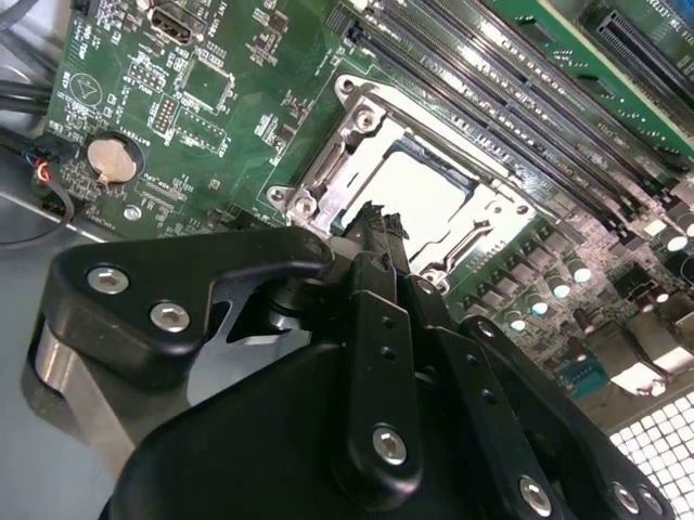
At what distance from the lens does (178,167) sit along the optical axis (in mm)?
185

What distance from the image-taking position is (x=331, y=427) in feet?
0.225

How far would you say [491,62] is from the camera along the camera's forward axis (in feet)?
0.506

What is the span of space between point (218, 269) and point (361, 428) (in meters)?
0.043

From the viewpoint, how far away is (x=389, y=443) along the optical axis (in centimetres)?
6.3

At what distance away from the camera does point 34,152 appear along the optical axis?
0.166 meters

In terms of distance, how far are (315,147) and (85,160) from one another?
0.101m

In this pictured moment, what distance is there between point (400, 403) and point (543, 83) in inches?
5.47

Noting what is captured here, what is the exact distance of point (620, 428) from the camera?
0.223 meters

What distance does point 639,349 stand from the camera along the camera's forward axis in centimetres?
21.3

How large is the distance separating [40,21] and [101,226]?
87mm

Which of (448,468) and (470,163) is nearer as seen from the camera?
(448,468)

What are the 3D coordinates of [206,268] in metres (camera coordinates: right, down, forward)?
(-0.027, 0.002, 0.085)

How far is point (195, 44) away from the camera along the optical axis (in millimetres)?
157

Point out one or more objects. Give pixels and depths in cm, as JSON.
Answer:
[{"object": "cpu", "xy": [409, 194], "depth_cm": 18.0}]

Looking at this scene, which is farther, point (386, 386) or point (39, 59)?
point (39, 59)

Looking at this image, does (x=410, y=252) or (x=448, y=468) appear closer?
(x=448, y=468)

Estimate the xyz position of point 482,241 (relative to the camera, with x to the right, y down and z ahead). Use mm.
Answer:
(63, -8, 197)
